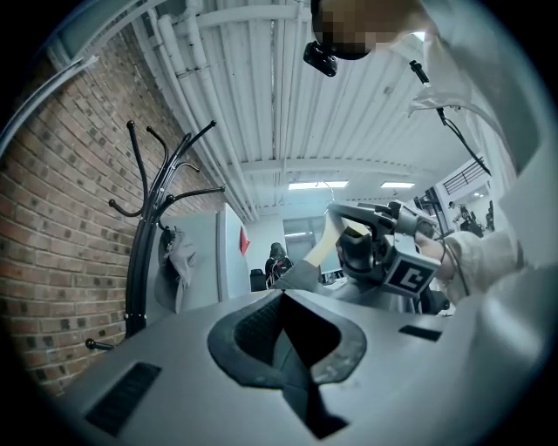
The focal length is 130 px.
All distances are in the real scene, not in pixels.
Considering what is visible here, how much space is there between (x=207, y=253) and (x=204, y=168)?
5.081 feet

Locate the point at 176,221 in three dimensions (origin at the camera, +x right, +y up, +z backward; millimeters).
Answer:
(-537, 11, -576)

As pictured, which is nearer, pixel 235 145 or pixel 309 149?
pixel 235 145

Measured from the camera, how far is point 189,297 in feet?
1.556

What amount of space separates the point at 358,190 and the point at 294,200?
1.956 metres

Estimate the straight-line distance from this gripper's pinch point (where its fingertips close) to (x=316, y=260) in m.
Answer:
0.068

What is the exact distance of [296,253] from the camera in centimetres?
369.9

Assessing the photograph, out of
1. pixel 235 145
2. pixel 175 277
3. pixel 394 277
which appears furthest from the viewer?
pixel 235 145

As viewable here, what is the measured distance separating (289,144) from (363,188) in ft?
8.982

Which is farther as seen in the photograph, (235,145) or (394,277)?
(235,145)

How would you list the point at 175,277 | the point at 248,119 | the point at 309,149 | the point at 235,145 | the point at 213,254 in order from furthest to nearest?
the point at 309,149
the point at 235,145
the point at 248,119
the point at 213,254
the point at 175,277

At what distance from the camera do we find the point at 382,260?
0.151 meters

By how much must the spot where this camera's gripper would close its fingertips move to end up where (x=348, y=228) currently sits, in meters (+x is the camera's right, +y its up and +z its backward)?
(0.106, 0.045, -0.098)

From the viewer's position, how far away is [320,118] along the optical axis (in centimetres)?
150.9

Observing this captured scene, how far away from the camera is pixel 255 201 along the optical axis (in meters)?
3.595

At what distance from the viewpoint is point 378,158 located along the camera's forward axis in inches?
90.87

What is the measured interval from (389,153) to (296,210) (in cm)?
281.6

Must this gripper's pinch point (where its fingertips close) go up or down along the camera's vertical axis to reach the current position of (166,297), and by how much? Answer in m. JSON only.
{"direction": "down", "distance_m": 0.211}

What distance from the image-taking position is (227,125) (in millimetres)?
1444

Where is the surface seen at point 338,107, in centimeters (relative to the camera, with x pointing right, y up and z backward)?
(76.5, 154.4, -132.5)

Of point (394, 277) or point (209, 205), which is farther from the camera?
point (209, 205)

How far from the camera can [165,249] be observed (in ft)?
1.181

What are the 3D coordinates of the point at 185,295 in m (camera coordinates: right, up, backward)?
(-0.430, -0.325, -0.473)

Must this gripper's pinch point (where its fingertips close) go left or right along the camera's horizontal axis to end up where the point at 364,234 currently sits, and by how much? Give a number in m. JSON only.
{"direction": "right", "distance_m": 0.139}

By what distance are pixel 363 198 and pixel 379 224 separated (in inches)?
185.34

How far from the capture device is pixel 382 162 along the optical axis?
240.0 centimetres

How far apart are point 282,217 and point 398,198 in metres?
3.790
